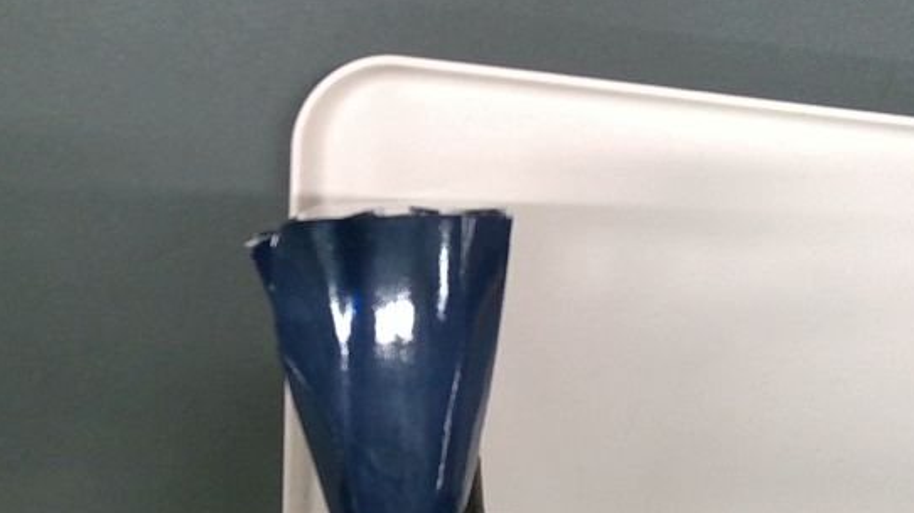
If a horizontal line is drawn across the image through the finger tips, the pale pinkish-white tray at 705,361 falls above it.
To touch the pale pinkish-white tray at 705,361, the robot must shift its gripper 10.8 cm to the right, 0.2 cm up and 8.7 cm forward.
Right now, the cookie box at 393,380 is 6.5 cm from the gripper tips.
